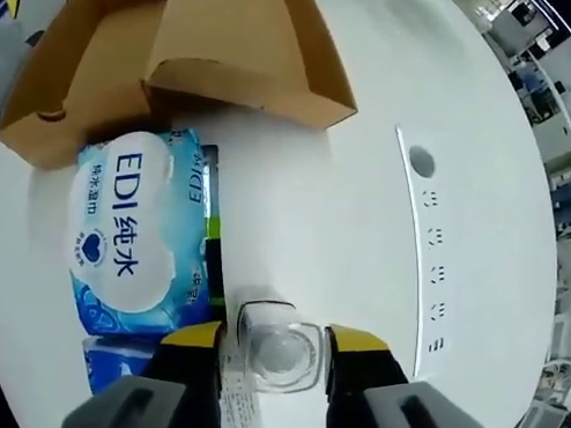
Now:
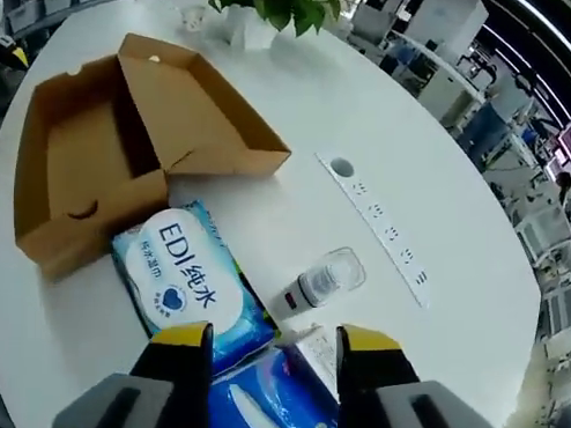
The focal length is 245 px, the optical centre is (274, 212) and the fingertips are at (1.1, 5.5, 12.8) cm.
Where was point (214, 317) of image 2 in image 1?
[123, 292]
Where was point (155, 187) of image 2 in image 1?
[130, 100]
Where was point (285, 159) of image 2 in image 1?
[347, 116]
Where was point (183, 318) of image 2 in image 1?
[94, 277]
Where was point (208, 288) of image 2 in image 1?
[132, 254]
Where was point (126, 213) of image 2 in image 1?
[102, 124]
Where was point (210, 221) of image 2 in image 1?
[199, 163]
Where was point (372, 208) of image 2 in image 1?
[432, 232]
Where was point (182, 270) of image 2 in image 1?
[116, 217]
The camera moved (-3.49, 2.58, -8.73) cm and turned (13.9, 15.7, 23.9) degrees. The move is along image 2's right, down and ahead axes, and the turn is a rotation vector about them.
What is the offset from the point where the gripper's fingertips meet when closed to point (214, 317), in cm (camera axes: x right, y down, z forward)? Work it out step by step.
In image 1: (123, 292)
Lens distortion: too large to triangulate
Depth ~ 15.7 cm
Right of the camera ~ -4.2 cm
Down from the camera ~ 7.4 cm
Offset = (right, down, depth) - fingertips = (-4.2, 7.4, 15.7) - (1.1, 5.5, 12.8) = (-5.3, 1.9, 2.9) cm
Is that point where the fingertips would close? no
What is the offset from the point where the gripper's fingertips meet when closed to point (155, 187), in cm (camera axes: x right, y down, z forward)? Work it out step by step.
In image 1: (130, 100)
Lens distortion: too large to triangulate
Depth ~ 19.0 cm
Right of the camera ~ -10.1 cm
Down from the camera ~ -2.1 cm
Offset = (right, down, depth) - fingertips = (-10.1, -2.1, 19.0) - (1.1, 5.5, 12.8) = (-11.2, -7.6, 6.2) cm
Is that point where the fingertips would close? no
